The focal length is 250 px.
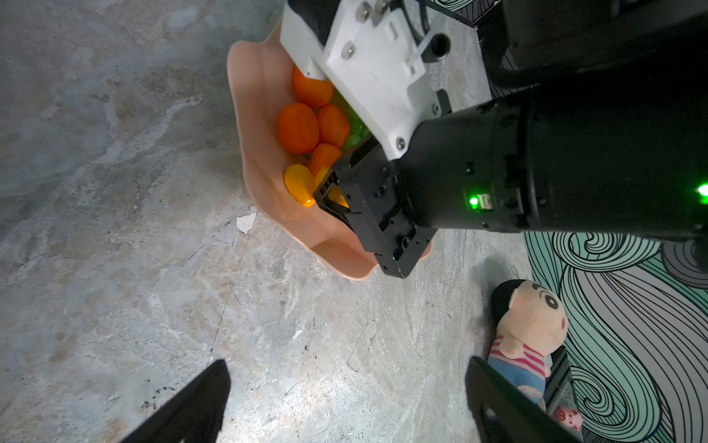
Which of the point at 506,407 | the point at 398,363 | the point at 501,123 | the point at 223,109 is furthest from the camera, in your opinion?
the point at 398,363

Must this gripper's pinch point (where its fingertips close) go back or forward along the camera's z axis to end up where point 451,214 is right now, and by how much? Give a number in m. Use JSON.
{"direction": "forward", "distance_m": 0.024}

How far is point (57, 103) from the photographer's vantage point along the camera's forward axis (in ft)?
0.568

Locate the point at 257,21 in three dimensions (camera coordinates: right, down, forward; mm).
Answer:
(-97, -204, 264)

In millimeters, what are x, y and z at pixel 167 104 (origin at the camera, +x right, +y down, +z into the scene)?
(-153, -97, 209)

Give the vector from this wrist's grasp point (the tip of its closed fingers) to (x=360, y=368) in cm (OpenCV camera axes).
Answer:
(1.4, 9.6, 18.3)

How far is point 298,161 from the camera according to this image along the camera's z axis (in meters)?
0.250

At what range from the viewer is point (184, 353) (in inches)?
7.62

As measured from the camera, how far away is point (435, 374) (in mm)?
339

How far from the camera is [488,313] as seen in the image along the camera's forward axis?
0.426 m

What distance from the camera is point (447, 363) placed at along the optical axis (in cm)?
35.5

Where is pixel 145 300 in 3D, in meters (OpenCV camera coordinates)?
(-0.152, 0.051, 0.185)

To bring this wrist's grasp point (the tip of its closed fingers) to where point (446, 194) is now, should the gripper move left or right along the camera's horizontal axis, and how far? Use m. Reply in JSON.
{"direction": "right", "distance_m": 0.045}

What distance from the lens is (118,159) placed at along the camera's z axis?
187 mm

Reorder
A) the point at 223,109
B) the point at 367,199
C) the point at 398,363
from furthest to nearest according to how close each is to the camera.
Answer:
the point at 398,363
the point at 223,109
the point at 367,199

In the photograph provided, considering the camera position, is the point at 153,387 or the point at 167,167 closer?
the point at 153,387

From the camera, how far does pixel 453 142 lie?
0.108m

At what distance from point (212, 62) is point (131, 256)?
17.5 cm

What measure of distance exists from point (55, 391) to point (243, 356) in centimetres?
11.1

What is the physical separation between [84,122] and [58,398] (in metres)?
0.174

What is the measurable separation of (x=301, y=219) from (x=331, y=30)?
14.0cm

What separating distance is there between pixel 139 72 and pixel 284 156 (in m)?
0.126

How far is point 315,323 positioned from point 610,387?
0.691 metres

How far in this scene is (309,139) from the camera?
23.5cm

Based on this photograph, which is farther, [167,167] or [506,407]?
[167,167]

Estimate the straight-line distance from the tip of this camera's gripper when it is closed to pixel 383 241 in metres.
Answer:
0.058
